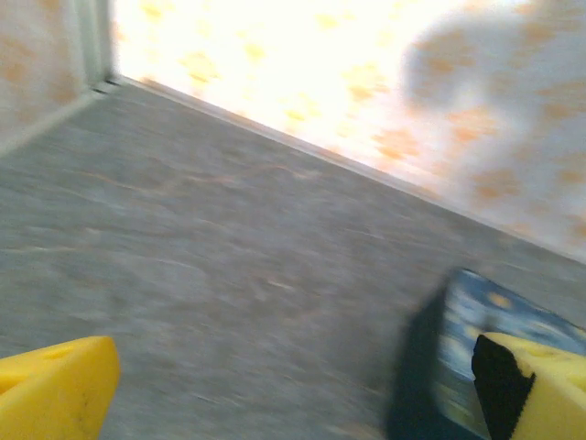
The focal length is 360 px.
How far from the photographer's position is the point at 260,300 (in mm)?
307

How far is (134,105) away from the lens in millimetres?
452

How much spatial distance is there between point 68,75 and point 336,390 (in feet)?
1.668

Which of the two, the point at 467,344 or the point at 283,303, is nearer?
the point at 467,344

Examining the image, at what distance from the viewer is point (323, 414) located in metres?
0.256

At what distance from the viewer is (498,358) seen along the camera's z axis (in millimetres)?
82

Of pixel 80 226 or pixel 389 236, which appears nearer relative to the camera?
pixel 80 226

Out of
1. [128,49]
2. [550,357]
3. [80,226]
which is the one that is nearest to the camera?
[550,357]

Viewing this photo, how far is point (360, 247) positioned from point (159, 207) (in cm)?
20.8

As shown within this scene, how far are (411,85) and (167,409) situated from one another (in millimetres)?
416

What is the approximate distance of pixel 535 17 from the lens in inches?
14.20

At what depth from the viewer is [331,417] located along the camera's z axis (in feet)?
0.839

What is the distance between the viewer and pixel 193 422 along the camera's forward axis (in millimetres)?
231

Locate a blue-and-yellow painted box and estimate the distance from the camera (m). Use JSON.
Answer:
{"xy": [459, 356], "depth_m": 0.229}

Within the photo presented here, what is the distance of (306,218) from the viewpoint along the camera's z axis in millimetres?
393

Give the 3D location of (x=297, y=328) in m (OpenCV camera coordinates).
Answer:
(0.007, 0.089, 0.298)

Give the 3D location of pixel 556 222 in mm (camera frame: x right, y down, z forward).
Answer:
(369, 2, 491)

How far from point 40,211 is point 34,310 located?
98mm
